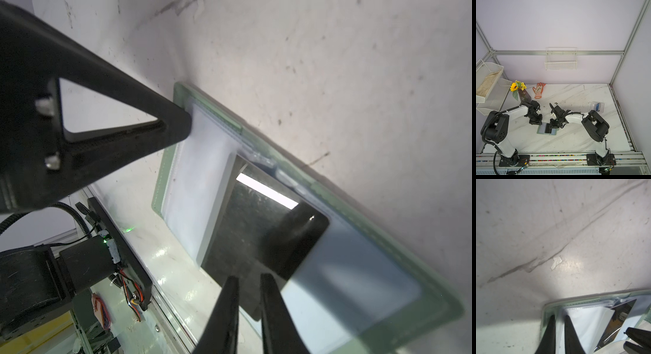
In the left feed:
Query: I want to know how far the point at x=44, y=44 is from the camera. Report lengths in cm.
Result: 6.9cm
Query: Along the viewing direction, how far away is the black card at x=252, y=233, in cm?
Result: 11.5cm
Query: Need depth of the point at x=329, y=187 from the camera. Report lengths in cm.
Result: 8.0cm
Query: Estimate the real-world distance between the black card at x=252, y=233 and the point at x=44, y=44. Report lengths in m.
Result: 0.112m
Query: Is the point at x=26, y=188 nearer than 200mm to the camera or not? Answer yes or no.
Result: yes
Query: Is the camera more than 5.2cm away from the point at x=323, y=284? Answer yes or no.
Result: yes
